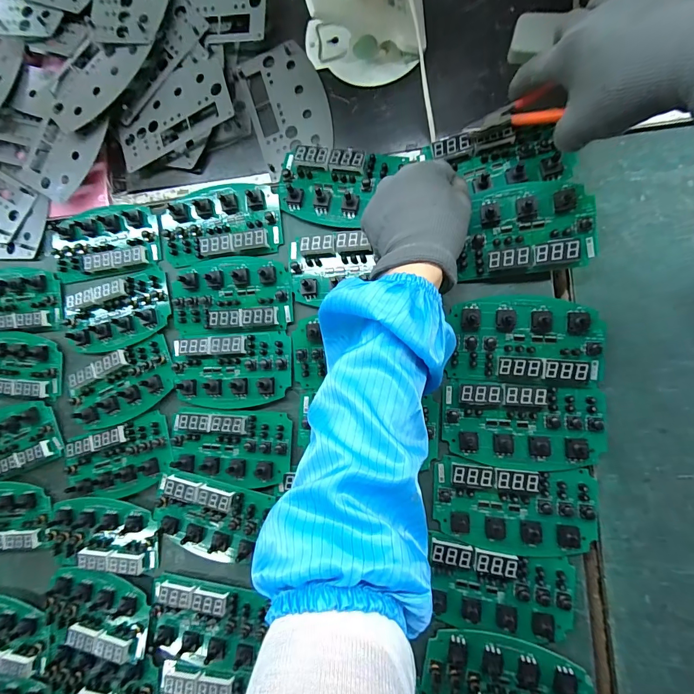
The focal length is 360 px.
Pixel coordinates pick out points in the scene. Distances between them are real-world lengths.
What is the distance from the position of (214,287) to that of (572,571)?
0.47m

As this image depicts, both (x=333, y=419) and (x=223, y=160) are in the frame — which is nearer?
(x=333, y=419)

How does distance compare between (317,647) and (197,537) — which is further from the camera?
(197,537)

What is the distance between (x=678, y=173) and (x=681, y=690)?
1.589 ft

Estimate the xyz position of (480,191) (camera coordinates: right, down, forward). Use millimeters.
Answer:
(133, -154, 362)

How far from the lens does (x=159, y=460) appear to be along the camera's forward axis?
42.7 cm

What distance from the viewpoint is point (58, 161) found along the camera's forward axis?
0.46m

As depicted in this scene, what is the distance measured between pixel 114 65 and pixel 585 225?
0.55 m

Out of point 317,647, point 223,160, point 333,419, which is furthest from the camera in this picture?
point 223,160

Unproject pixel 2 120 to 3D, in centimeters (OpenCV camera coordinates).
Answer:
(-45.0, -29.6, 47.7)

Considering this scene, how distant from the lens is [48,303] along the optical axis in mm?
468

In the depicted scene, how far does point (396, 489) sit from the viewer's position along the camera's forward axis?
21.6cm

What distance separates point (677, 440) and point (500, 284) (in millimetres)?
220

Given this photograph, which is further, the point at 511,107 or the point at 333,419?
the point at 511,107

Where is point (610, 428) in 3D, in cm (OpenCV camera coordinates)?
(25.5, 7.9, 35.3)

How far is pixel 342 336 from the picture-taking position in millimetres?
336

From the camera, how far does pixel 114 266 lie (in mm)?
445

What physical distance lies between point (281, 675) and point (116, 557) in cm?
36.4

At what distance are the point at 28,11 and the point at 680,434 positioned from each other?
86.8cm

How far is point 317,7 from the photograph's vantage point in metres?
0.35

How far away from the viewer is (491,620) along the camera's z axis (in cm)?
34.9

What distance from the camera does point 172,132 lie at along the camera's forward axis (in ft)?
1.44

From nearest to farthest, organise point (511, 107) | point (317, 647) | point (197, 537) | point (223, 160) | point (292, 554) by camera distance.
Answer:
point (317, 647) < point (292, 554) < point (511, 107) < point (197, 537) < point (223, 160)
